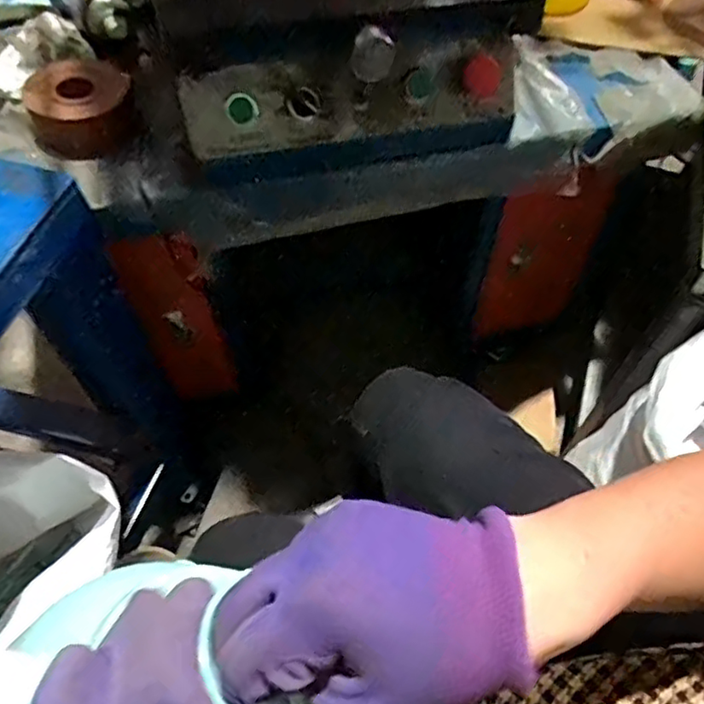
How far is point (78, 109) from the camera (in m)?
0.615
